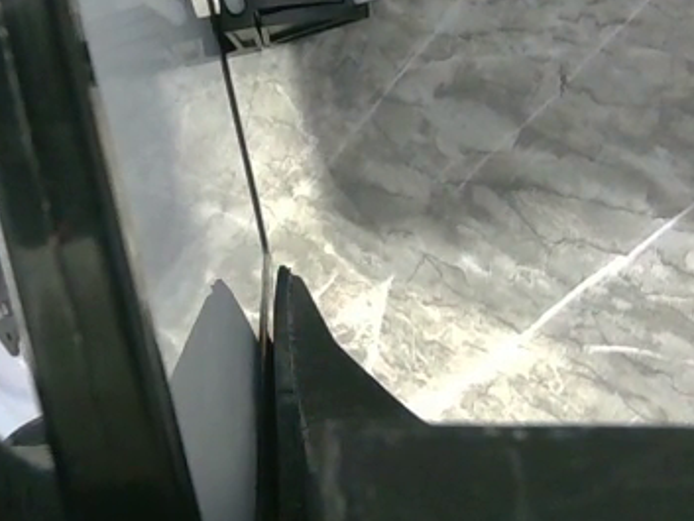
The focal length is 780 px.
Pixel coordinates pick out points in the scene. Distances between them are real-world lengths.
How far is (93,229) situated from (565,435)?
27mm

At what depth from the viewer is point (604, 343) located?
0.663 ft

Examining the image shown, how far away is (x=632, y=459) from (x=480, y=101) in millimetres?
178

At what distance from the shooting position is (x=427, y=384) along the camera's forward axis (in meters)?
0.25

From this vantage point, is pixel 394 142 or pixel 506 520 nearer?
pixel 506 520

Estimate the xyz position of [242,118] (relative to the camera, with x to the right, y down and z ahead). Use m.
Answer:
(-0.037, -0.050, 0.270)

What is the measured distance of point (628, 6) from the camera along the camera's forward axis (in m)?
0.17

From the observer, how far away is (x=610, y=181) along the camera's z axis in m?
0.19

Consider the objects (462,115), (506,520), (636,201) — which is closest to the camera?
(506,520)

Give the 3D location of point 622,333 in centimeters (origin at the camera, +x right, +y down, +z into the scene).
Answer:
(6.7, 1.7, 19.8)

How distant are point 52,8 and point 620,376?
18.6cm

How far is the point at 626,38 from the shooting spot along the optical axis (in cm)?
17.3

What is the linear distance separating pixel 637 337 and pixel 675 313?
1.2cm

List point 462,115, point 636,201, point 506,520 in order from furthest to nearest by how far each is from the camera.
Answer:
point 462,115 → point 636,201 → point 506,520

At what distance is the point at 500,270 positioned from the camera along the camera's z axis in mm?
217

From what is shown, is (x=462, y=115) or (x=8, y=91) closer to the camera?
(x=8, y=91)

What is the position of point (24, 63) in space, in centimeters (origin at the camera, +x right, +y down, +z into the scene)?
(-1.8, -1.1, 4.1)

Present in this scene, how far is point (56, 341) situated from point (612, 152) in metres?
0.16

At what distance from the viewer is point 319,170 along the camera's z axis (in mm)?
254

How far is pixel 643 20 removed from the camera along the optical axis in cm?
17.0

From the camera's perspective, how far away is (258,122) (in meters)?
0.27

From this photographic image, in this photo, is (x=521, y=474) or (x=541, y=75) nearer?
(x=521, y=474)

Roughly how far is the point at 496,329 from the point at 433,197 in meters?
0.04
